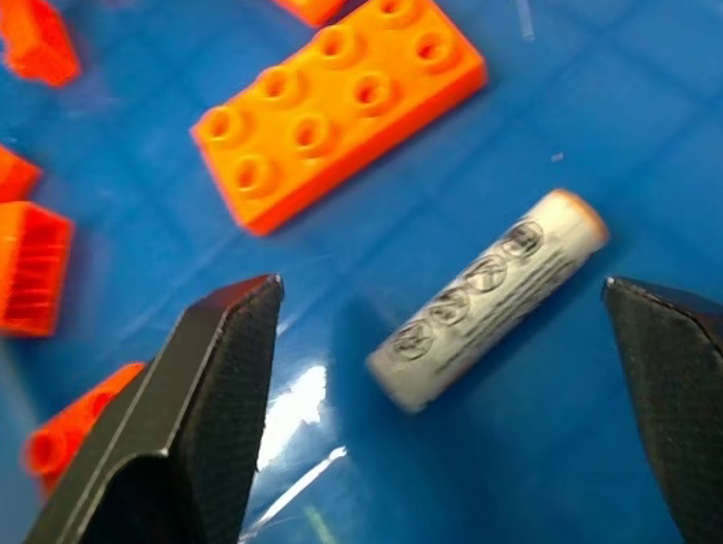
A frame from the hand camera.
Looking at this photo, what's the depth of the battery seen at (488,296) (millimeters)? 104 millimeters
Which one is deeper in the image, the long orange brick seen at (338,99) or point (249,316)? the long orange brick seen at (338,99)
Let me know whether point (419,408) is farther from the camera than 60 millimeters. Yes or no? yes
